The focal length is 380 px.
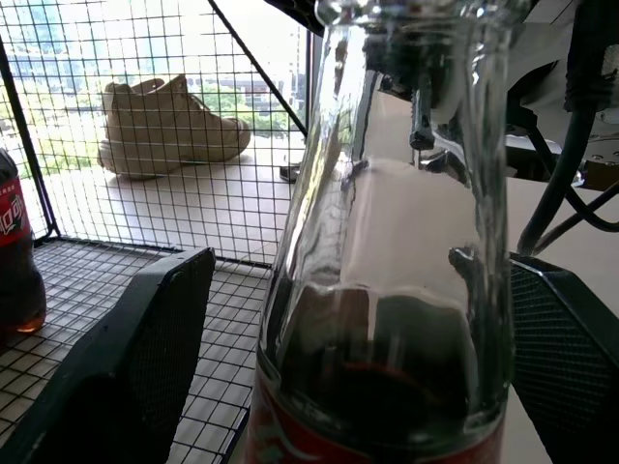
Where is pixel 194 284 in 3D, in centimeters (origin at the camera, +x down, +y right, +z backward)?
(1.1, -2.4, -8.2)

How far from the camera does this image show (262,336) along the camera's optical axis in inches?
2.75

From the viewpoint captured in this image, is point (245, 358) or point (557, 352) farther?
point (245, 358)

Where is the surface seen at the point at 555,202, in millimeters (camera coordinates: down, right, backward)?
(-12, 97, -150)

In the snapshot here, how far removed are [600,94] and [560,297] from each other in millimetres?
84

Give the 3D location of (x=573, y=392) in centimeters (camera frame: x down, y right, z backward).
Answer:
(2.7, 4.4, -6.3)

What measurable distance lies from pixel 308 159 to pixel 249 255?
261 mm

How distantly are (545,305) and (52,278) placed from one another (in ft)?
1.065

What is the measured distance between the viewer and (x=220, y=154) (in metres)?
0.615

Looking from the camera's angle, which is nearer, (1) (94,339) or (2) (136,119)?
(1) (94,339)

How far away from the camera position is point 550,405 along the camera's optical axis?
0.068 meters

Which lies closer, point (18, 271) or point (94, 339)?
point (94, 339)

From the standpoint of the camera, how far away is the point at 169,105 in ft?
1.691

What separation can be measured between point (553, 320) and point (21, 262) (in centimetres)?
24.5

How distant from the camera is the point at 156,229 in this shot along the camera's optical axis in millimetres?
373

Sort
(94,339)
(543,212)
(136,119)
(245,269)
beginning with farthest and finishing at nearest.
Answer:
(136,119) > (245,269) > (543,212) > (94,339)

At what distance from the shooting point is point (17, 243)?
204 millimetres

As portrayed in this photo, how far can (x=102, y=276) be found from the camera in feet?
0.966

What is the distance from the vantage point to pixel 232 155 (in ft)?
2.085

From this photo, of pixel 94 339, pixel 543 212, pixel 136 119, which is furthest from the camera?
pixel 136 119

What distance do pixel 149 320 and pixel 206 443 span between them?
5.13 inches

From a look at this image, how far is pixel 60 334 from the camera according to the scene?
9.06 inches

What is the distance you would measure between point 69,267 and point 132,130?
0.253 meters
